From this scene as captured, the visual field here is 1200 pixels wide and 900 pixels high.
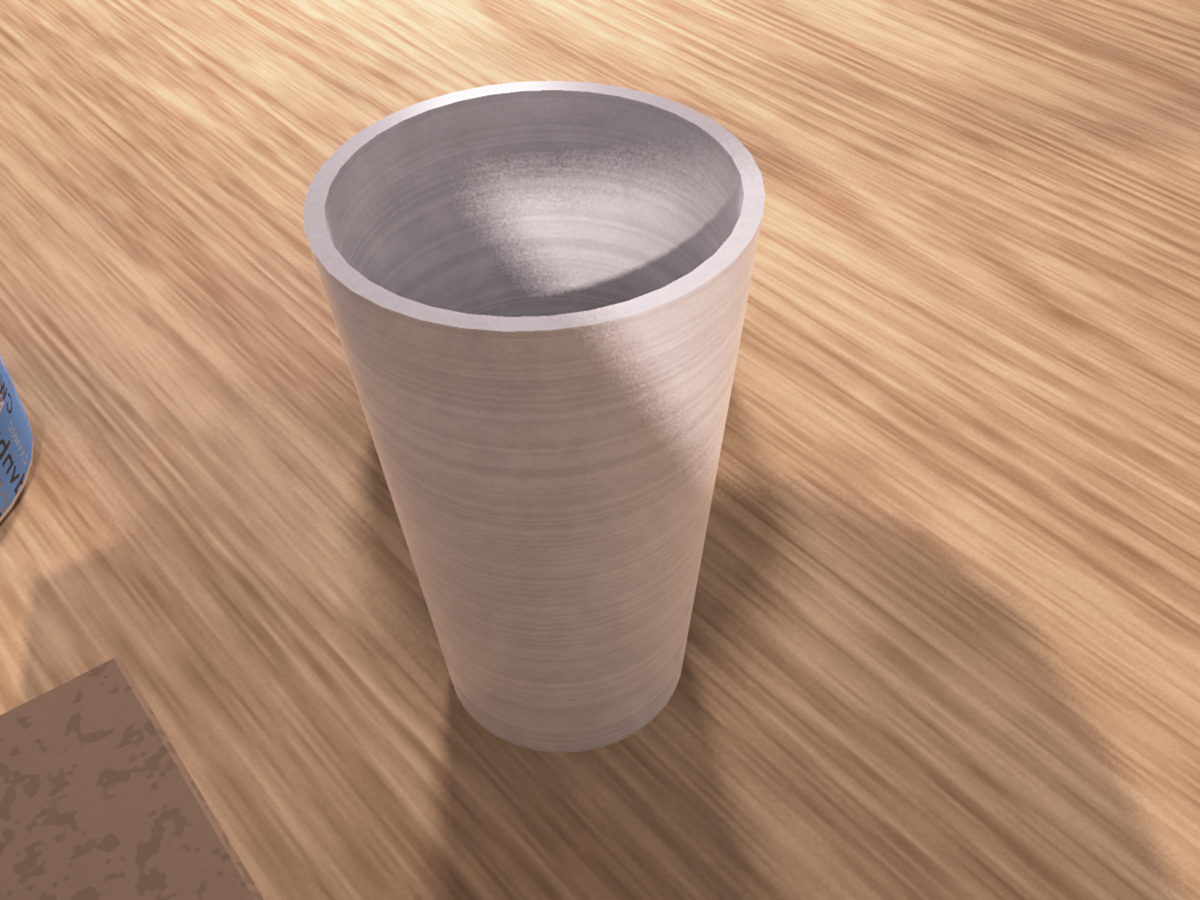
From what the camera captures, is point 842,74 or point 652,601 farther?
point 842,74

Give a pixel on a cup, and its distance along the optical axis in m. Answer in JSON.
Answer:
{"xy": [546, 414], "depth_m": 0.178}

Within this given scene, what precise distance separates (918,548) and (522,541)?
0.377 feet

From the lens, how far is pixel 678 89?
0.433 meters

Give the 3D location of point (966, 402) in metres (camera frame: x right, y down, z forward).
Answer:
(0.087, -0.011, 0.316)

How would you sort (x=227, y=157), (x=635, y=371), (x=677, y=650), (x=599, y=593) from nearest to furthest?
(x=635, y=371) → (x=599, y=593) → (x=677, y=650) → (x=227, y=157)

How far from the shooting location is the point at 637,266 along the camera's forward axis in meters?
0.227

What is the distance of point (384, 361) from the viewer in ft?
0.592

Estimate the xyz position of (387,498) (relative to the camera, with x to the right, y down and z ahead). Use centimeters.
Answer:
(-4.8, 1.1, 29.7)

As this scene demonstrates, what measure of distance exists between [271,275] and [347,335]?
0.187 m

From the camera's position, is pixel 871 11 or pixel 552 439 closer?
pixel 552 439

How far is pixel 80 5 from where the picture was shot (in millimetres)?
492

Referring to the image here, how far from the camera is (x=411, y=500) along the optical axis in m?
0.205

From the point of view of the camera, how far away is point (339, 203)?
0.197 meters

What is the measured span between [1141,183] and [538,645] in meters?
0.259

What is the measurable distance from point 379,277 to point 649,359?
0.057 metres

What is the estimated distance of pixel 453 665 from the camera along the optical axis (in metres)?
0.242

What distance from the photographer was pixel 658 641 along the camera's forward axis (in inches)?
9.11
